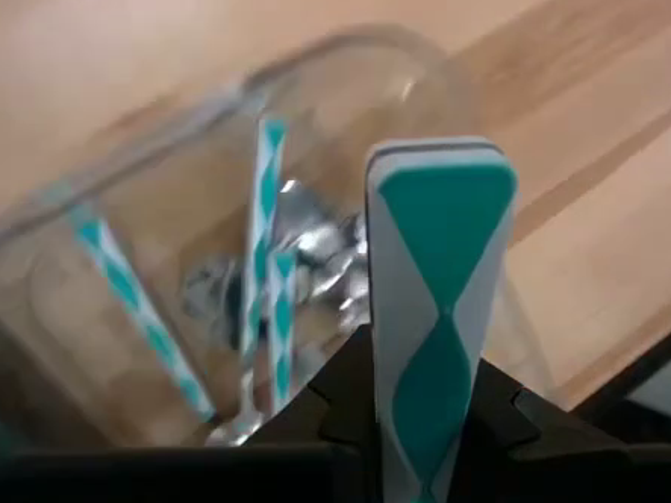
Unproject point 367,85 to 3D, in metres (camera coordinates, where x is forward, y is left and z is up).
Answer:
(0.230, -0.015, 0.077)

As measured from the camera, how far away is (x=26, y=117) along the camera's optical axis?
0.195 meters

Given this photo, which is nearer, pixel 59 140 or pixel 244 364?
pixel 59 140

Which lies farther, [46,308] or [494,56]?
[494,56]

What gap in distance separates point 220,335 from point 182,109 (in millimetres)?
102

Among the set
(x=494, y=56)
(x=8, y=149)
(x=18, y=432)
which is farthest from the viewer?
(x=494, y=56)

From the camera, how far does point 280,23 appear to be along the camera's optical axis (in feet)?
0.703

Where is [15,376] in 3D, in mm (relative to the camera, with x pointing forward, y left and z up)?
(211, 136, -53)

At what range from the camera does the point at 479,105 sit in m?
0.249

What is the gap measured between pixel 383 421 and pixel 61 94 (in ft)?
0.633

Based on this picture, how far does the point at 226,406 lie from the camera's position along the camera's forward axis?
0.789ft

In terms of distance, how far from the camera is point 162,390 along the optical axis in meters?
0.230

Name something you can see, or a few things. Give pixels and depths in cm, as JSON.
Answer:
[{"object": "teal-and-white striped spoon handle", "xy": [441, 320], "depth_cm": 5.8}]

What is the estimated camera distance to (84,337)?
215 millimetres

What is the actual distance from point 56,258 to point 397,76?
17.1 cm

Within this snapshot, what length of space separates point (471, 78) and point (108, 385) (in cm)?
22.6

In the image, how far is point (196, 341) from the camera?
0.230 metres

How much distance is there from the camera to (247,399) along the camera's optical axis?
9.31 inches
